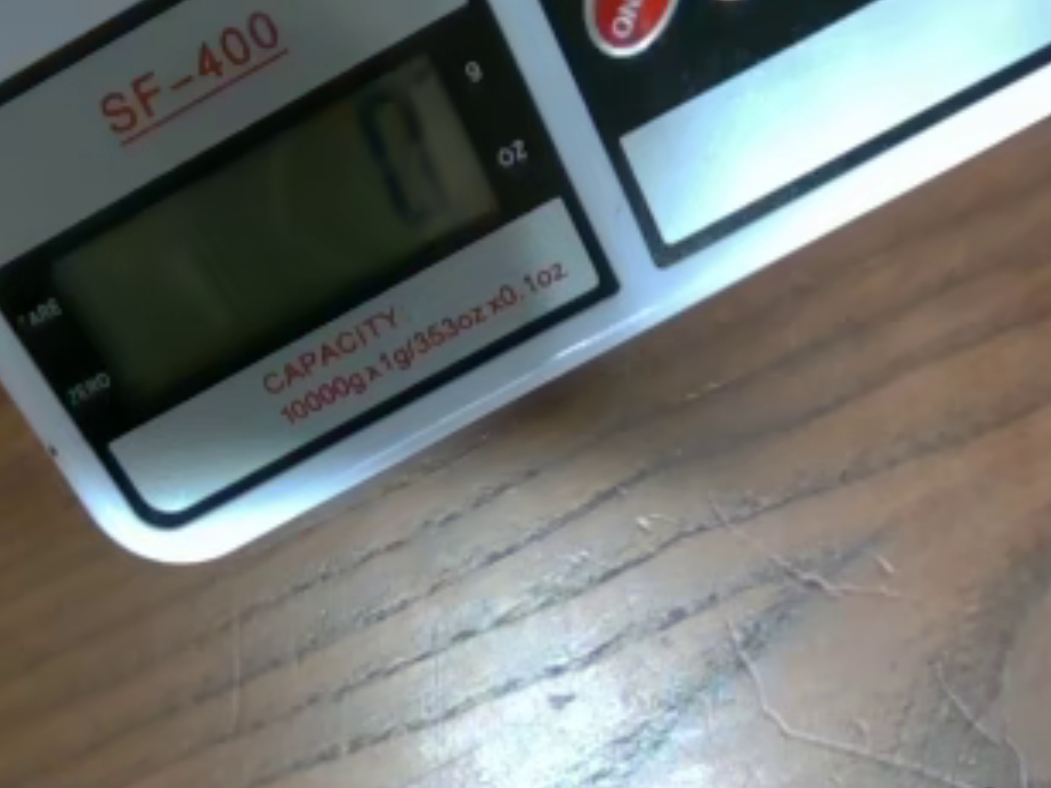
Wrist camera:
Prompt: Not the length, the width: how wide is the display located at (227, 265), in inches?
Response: 0.8 in.

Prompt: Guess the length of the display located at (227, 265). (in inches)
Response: 2.0 in.

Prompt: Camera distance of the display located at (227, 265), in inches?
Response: 5.3 in.

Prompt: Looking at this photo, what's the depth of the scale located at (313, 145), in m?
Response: 0.132 m.

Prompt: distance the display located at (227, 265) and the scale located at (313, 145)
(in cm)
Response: 1.8 cm.

